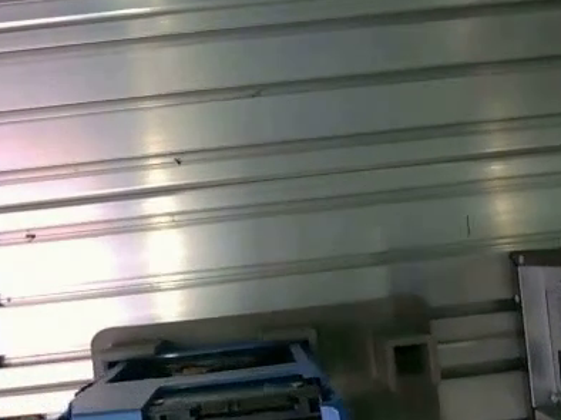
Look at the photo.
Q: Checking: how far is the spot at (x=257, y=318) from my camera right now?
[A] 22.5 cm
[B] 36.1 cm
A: B
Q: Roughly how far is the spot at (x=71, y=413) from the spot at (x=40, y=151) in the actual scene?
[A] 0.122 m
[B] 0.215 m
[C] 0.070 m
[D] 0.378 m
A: B
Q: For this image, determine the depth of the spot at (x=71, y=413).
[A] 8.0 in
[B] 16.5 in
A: A
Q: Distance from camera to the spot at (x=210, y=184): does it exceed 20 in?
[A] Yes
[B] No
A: B
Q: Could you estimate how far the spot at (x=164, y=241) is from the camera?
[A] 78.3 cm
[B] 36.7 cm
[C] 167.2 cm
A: B
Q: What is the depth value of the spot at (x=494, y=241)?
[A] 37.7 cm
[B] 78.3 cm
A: A
